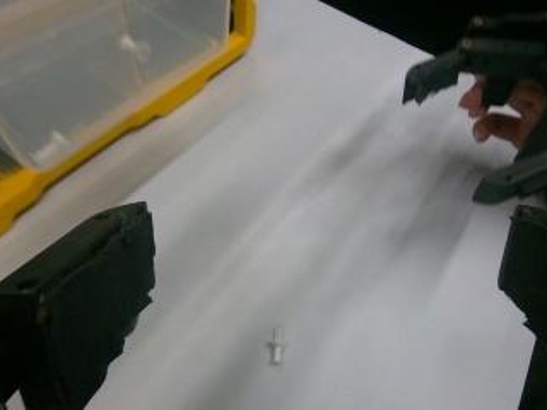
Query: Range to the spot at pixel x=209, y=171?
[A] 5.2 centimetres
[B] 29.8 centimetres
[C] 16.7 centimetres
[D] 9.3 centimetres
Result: B
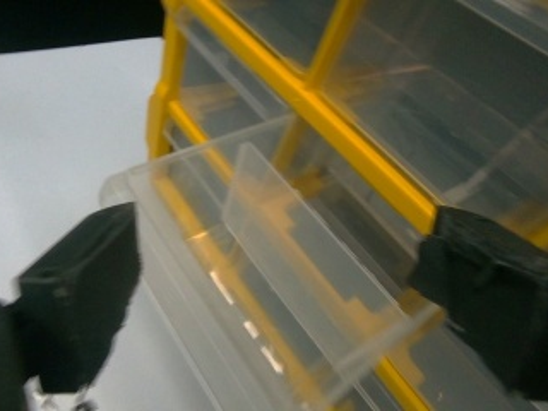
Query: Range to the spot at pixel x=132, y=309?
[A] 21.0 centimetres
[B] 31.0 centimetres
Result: B
